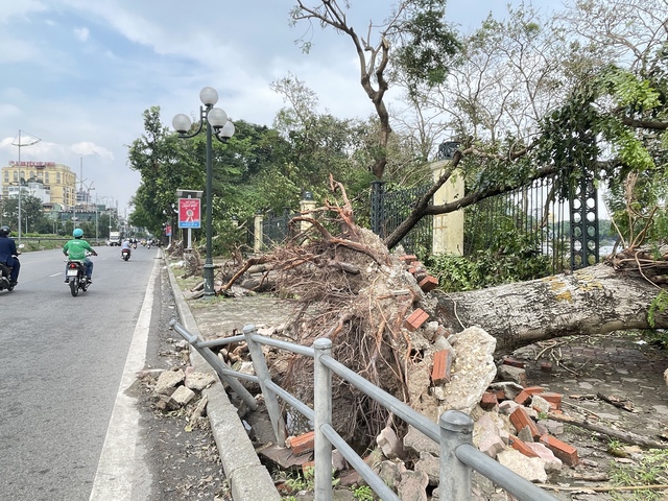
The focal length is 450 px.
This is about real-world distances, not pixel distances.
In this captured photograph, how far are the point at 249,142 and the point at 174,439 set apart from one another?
32.2m

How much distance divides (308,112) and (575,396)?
873 inches

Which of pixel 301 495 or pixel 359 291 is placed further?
pixel 359 291

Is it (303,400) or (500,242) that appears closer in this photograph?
(303,400)

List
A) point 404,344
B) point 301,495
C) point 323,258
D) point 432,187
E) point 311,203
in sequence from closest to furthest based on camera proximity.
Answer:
point 301,495 → point 404,344 → point 323,258 → point 432,187 → point 311,203

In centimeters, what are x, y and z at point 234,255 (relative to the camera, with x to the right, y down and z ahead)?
(-229, 11, 1043)

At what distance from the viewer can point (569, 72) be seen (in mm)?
13508

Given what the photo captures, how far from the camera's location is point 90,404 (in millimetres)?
4180

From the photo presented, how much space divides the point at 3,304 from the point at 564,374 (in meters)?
10.2

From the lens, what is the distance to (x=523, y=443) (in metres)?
2.83

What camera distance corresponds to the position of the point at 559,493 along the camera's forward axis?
2.48 meters

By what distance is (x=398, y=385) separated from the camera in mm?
3219

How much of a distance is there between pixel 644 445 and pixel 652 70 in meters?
4.91

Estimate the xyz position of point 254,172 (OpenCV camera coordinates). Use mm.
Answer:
(-6530, -6359, 37188)

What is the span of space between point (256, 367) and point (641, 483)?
2.44 metres

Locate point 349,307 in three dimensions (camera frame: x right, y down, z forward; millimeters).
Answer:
(117, 440, 3520)

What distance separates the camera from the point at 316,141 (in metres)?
24.0

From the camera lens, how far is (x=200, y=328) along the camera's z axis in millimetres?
7004

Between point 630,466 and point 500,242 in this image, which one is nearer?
point 630,466

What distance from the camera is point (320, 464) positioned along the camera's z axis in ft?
6.97

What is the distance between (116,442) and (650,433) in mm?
3981

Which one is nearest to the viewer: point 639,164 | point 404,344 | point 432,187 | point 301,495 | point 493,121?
point 301,495

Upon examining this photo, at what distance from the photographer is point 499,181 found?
7.46 metres
